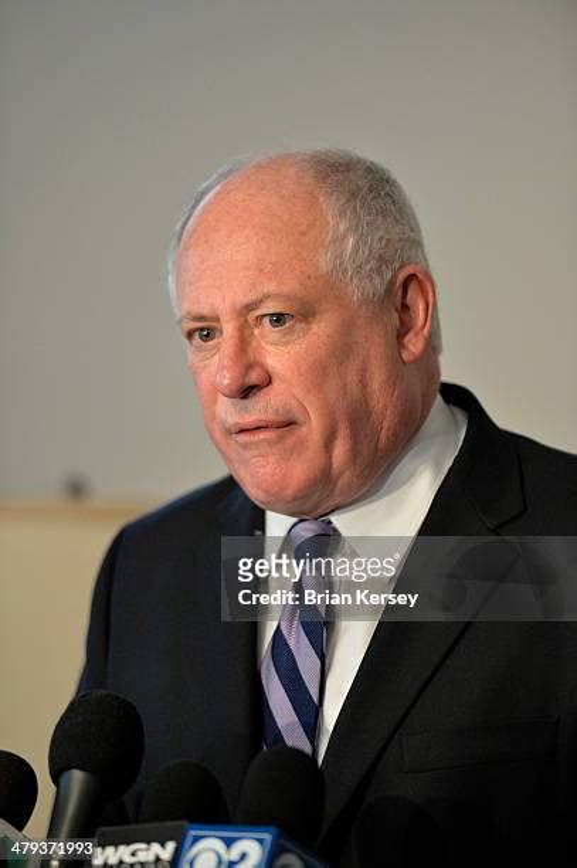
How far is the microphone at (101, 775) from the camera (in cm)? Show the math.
Opposite edges: (91, 693), (89, 836)
Real size across the line of sight: about 7.2 cm
Apparent size = sqrt((91 - 89)^2 + (836 - 693)^2) = 143 px
Focal length: about 3960 px
Distance = focal length * real size / apparent size = 3960 * 7.2 / 143 = 199.4 cm
